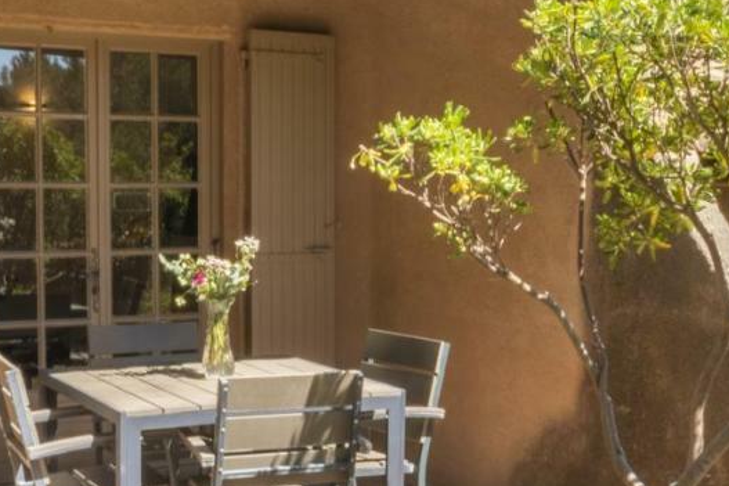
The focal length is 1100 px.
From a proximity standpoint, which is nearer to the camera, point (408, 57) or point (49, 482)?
point (49, 482)

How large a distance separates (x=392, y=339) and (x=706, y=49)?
2.83 metres

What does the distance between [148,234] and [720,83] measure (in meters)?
4.22

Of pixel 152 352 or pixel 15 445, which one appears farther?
pixel 152 352

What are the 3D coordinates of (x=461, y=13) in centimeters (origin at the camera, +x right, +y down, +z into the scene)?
(54, -127, 600)

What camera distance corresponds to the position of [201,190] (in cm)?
690

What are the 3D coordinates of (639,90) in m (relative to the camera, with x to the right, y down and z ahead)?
(0.88, -0.49, 3.46)

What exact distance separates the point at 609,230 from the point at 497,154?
1905 millimetres

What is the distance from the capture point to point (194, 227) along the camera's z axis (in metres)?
6.92

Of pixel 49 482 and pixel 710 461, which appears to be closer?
pixel 710 461

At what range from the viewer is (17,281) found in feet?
21.1

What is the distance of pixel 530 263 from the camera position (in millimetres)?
5605

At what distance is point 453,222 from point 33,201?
3.27 meters

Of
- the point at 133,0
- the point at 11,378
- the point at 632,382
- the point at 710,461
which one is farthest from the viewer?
the point at 133,0

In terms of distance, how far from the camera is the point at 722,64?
3.39 meters

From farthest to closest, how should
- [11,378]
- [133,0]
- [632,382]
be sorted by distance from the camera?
[133,0]
[632,382]
[11,378]

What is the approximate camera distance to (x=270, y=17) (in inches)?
271

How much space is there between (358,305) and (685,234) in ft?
8.67

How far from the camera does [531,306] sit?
572 centimetres

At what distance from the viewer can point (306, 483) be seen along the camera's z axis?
4.44 m

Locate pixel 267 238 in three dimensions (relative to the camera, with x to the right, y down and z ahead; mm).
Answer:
(-600, -29, 6875)

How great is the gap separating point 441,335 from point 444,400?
0.38 metres

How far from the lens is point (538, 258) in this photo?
5.55 metres
